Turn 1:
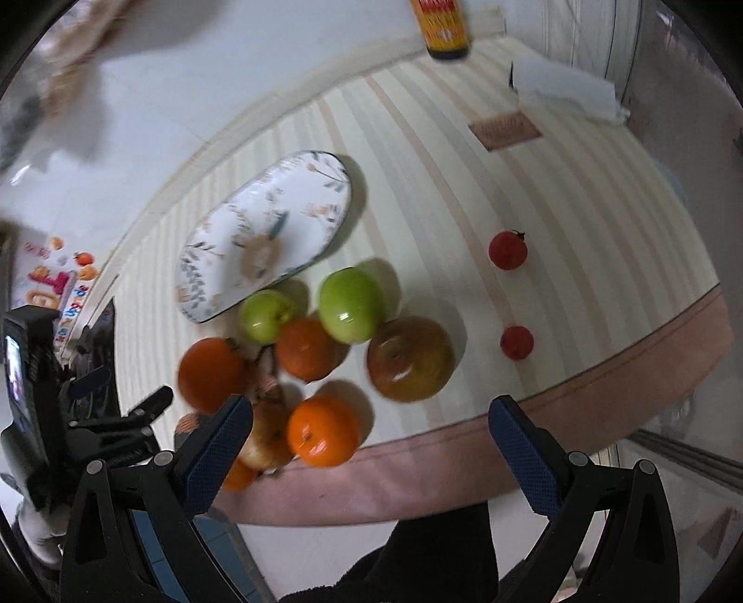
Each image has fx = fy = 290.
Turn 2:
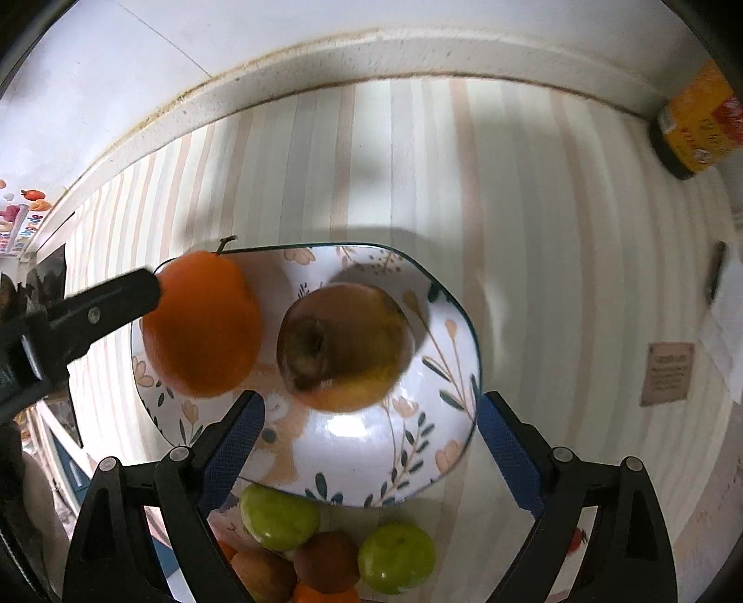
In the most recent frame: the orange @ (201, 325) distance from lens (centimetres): 12.3
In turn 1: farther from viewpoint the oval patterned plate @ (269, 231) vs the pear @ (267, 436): oval patterned plate
